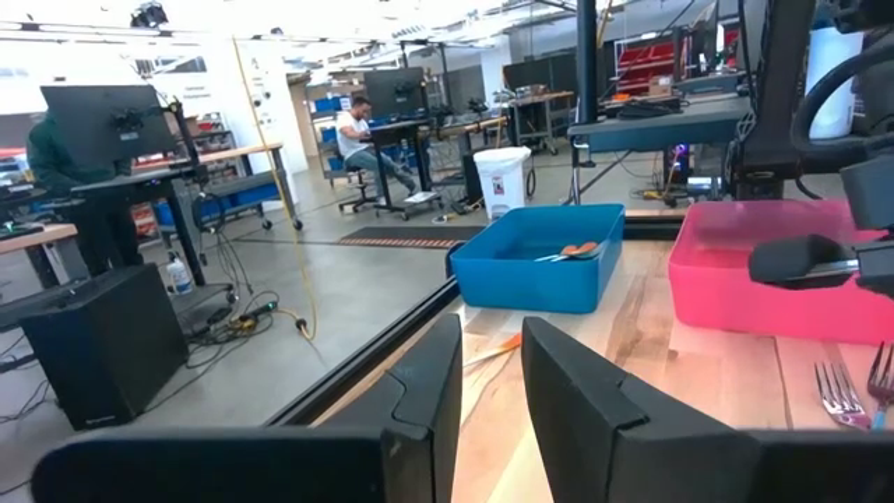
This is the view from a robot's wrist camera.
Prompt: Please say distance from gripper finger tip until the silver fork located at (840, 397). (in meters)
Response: Approximately 0.369 m.

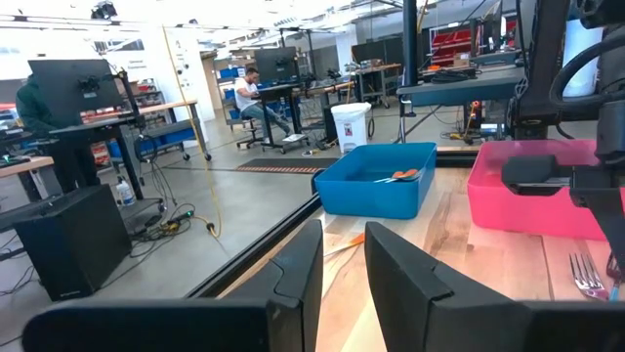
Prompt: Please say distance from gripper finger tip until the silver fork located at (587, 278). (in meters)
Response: Approximately 0.369 m.

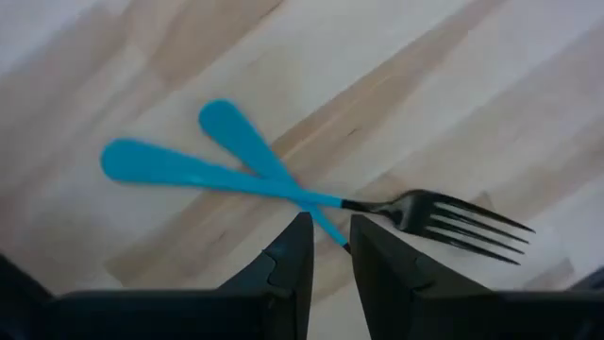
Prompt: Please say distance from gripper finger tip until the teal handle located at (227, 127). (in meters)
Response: Approximately 0.069 m.

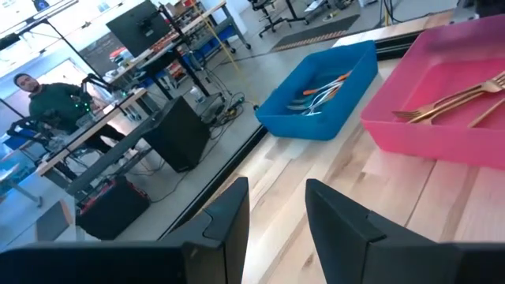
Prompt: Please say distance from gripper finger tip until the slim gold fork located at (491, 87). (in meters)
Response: Approximately 0.421 m.

